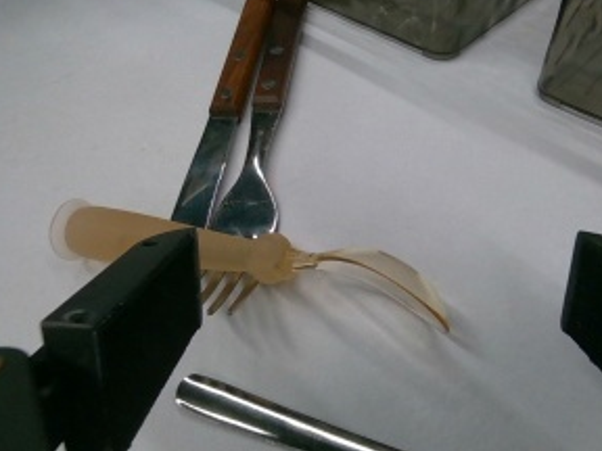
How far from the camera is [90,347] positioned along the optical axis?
63mm

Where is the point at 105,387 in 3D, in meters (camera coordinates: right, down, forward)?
(-0.027, 0.022, 0.065)

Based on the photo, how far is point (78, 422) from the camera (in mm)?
66

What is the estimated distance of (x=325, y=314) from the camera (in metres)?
0.139

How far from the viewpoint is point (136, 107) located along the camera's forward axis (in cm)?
21.6

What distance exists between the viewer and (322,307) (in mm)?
140

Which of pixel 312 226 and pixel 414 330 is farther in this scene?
pixel 312 226

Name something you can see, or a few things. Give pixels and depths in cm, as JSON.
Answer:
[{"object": "bare metal utensil handle", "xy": [291, 426], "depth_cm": 11.9}]

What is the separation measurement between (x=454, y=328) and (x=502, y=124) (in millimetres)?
95

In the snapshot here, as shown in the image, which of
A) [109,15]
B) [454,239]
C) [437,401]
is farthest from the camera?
[109,15]

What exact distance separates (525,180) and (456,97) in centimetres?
5.4

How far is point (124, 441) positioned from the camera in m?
0.070

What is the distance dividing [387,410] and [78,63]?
0.234m

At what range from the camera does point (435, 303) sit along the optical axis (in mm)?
134

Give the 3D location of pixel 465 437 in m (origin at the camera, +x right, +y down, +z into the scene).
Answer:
(0.042, 0.054, 0.113)

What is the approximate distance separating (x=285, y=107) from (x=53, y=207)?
101 millimetres

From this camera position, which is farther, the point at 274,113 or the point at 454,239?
the point at 274,113

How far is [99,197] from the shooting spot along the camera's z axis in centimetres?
18.2
